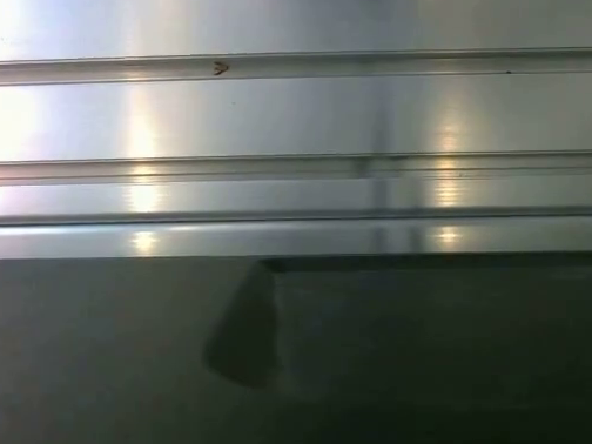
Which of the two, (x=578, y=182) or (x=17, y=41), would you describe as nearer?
(x=17, y=41)

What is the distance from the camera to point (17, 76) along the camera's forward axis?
0.179 metres

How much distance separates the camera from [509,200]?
204 millimetres

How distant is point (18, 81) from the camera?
0.180 meters

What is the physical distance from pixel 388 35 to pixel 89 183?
135 millimetres

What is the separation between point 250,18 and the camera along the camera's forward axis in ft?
0.603

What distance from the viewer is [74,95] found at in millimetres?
182

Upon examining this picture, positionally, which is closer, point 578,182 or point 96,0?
point 96,0

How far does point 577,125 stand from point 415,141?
0.218 ft

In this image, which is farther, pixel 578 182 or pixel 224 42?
pixel 578 182

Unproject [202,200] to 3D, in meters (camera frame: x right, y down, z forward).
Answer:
(-0.040, -0.009, 0.197)

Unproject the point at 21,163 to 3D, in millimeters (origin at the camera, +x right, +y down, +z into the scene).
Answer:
(-114, -24, 187)

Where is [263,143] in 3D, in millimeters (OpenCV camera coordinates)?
(-13, -31, 187)

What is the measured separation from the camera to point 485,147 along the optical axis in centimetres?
19.8

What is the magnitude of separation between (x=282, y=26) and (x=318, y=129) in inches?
1.65

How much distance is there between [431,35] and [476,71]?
0.023m

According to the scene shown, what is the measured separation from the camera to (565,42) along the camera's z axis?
0.628ft

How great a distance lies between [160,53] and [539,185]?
16.5 centimetres

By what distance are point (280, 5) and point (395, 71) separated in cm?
5.1

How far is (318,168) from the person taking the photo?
0.651 feet

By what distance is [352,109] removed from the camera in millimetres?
191
